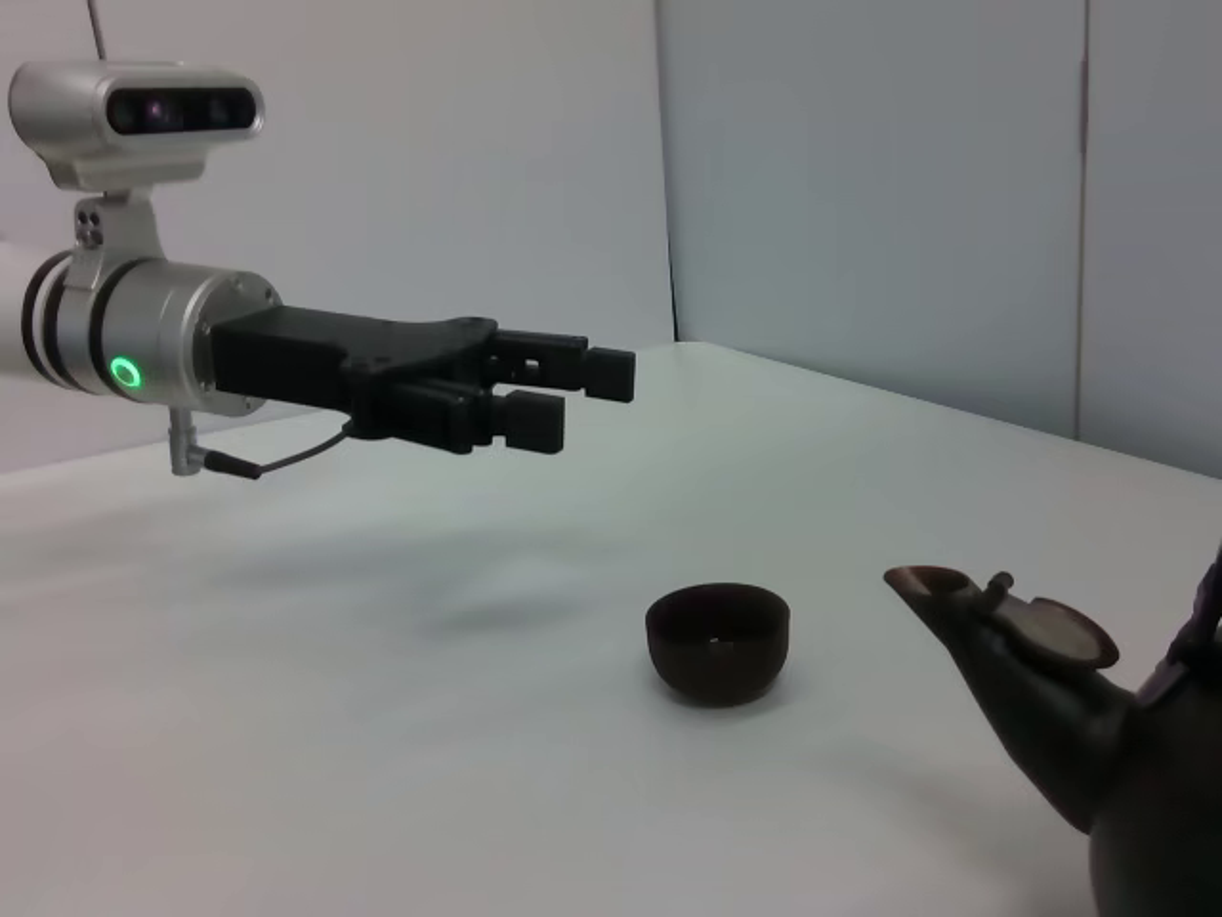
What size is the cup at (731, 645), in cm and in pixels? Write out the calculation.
Physical span ~ 4.9 cm
Edges: (648, 645), (789, 645)
Span in pixels = 789 - 648 = 141 px
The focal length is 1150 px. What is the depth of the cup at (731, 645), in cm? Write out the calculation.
Depth = focal length * physical span / span in pixels = 1150 * 4.9 / 141 = 40.0 cm
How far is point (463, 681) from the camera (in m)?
0.432
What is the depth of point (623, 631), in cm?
46.1
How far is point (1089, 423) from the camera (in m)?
0.658
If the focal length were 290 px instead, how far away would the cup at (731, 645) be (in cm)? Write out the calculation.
Depth = focal length * physical span / span in pixels = 290 * 4.9 / 141 = 10.1 cm
